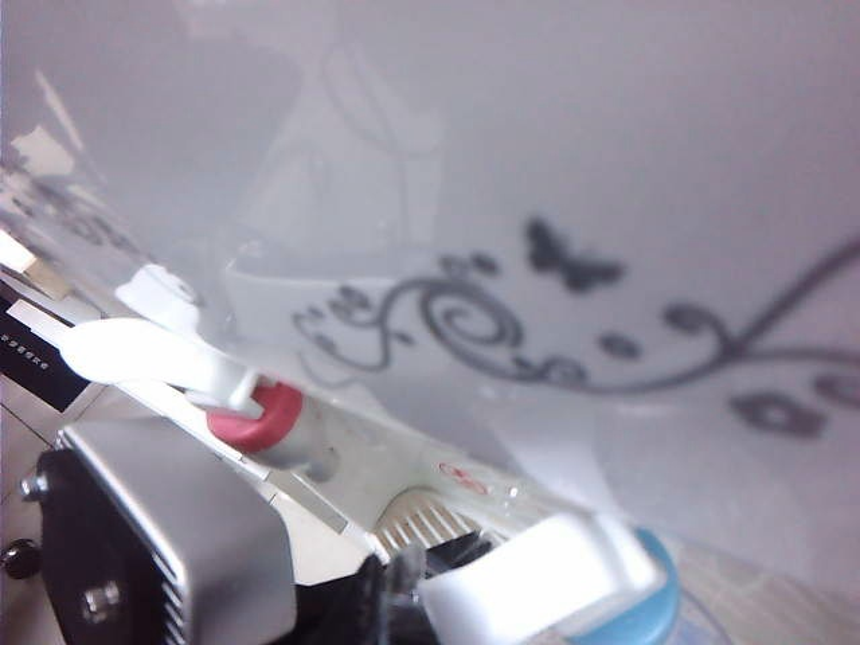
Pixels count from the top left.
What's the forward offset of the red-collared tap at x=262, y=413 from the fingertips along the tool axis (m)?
around 0.063 m
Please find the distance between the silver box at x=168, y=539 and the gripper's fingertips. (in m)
around 0.035 m
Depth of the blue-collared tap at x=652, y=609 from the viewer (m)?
around 0.104 m
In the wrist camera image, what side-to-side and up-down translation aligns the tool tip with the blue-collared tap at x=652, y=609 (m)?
right by 0.045 m and down by 0.014 m
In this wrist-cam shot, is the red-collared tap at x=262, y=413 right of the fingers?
no
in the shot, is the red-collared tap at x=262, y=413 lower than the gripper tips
no
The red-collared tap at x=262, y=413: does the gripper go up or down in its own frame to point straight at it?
down
